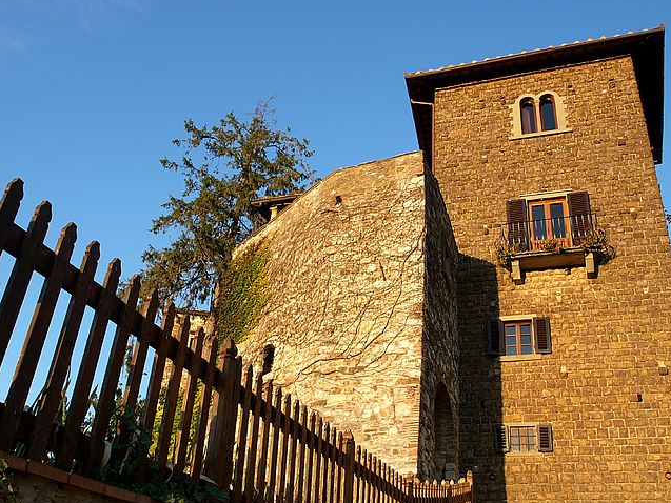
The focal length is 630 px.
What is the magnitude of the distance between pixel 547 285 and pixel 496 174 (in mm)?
3388

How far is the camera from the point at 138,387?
3097 millimetres

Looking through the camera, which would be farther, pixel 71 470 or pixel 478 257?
pixel 478 257

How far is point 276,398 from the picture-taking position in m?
4.21

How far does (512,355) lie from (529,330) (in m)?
0.73

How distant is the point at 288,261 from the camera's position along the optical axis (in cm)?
1225

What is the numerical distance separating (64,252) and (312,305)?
8.48 m

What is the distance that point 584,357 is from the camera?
1324cm

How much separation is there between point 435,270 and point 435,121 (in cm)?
729

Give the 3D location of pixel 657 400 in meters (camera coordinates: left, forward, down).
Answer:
(-6.42, 12.25, 2.97)

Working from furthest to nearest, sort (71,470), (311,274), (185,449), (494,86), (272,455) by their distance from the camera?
1. (494,86)
2. (311,274)
3. (272,455)
4. (185,449)
5. (71,470)

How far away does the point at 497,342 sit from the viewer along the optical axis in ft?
46.1

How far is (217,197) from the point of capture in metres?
20.5

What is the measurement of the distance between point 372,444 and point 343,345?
1793 mm

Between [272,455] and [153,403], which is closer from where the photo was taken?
[153,403]

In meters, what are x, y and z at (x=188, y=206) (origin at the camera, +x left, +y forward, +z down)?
(4.68, 20.30, -1.41)

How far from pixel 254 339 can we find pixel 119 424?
8983mm

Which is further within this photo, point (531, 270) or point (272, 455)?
point (531, 270)

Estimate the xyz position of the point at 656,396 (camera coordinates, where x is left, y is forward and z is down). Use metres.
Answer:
(-6.42, 12.29, 2.89)

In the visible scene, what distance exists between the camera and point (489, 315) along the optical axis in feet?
47.3

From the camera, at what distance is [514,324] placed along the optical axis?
1431 centimetres

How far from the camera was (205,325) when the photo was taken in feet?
43.4

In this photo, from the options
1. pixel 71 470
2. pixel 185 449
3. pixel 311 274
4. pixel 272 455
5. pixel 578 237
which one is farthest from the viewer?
pixel 578 237
